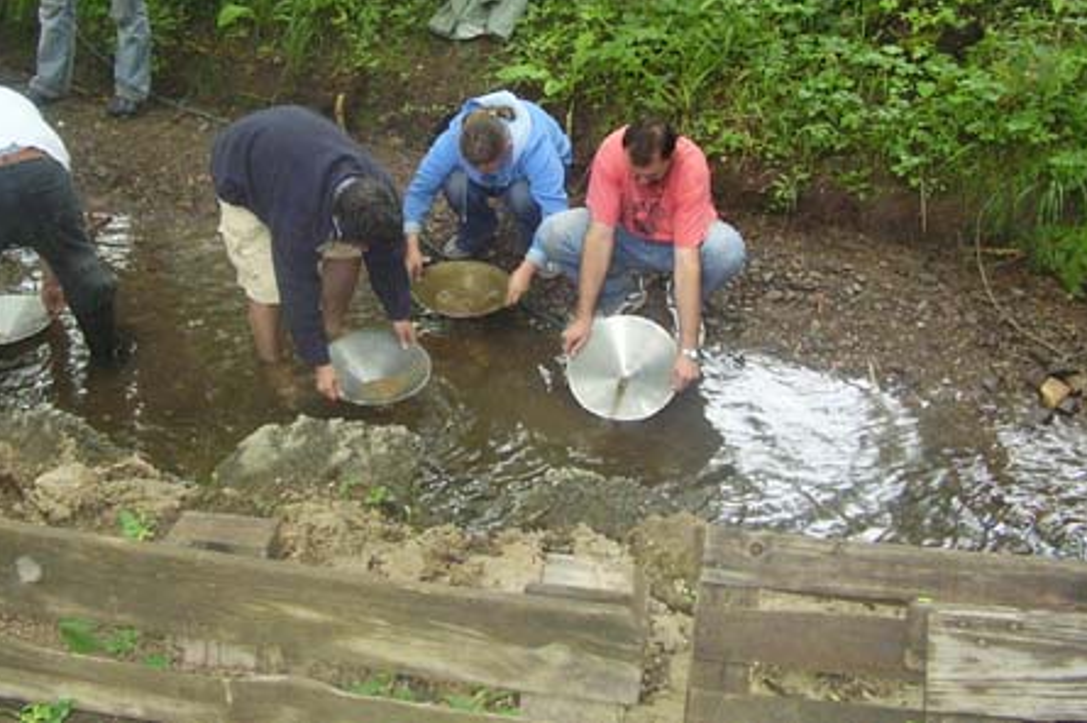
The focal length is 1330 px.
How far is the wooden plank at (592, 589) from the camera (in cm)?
307.0
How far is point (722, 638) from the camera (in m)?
2.830
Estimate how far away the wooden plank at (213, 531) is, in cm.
325.4
